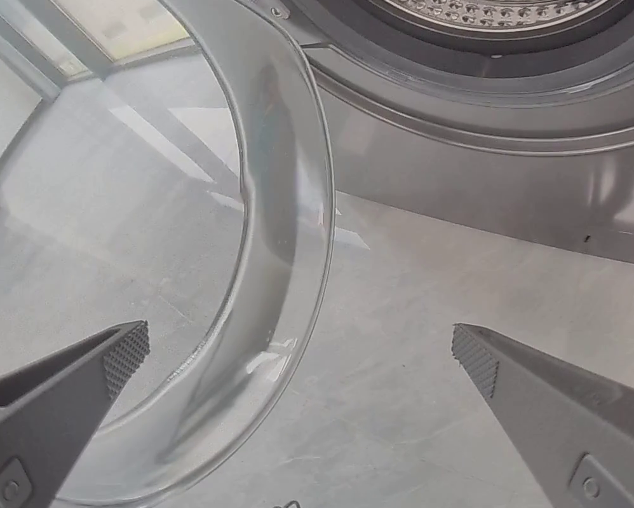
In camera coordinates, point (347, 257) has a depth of six hundred three millimetres.
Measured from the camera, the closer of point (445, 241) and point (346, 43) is point (346, 43).
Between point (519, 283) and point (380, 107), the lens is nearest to point (380, 107).
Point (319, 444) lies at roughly five hundred ten millimetres from the camera.
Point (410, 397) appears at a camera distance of four hundred eighty millimetres.
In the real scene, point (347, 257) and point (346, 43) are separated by four hundred three millimetres, point to point.
